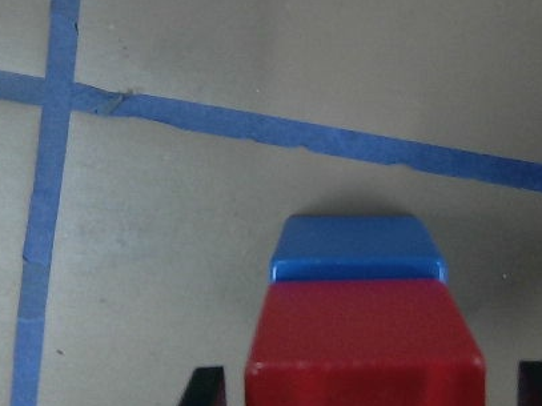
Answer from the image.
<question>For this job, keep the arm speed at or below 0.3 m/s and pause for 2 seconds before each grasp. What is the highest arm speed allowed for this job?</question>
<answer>The highest arm speed allowed is 0.3 m/s.</answer>
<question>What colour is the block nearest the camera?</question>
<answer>Red</answer>
<question>If I'm looking through this camera, how far away is the blue block located at 358,249, in inches? Tell me briefly.</question>
<answer>Estimated at 7.1 inches.</answer>
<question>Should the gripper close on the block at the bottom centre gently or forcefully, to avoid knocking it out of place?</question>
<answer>Gently</answer>
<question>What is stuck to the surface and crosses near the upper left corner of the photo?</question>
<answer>Strips of tape</answer>
<question>distance the blue block located at 358,249 and the spot at 247,222
Answer in inches. Tell me briefly.</question>
<answer>Just about 2.2 inches.</answer>
